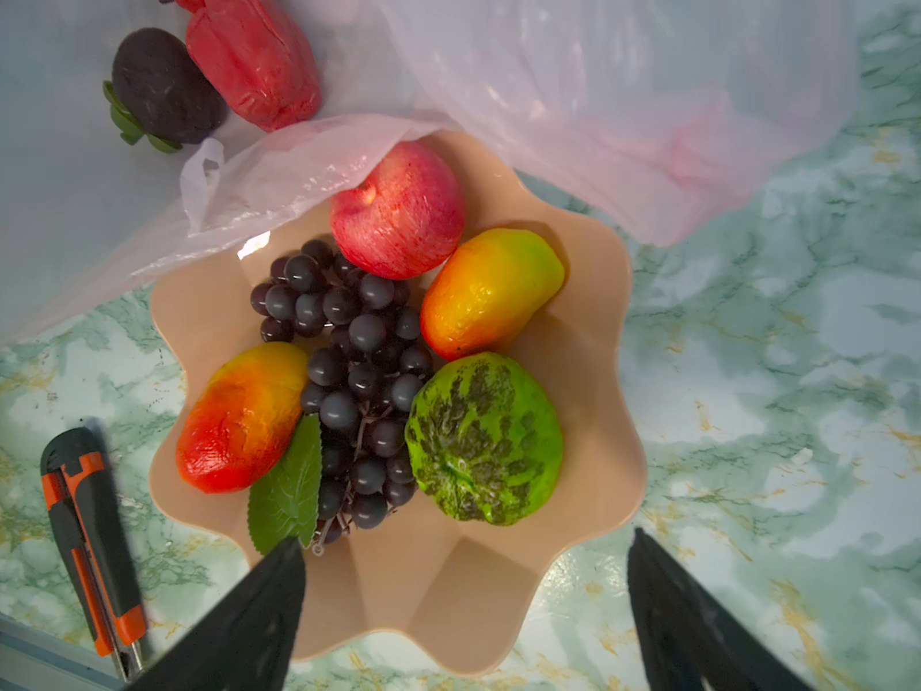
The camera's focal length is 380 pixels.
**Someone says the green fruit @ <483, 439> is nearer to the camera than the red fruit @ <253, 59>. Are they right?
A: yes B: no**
A

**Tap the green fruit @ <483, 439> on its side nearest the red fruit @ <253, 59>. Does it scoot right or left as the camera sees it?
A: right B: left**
A

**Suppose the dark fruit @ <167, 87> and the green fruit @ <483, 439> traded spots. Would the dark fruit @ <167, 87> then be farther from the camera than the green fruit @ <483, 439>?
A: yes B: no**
B

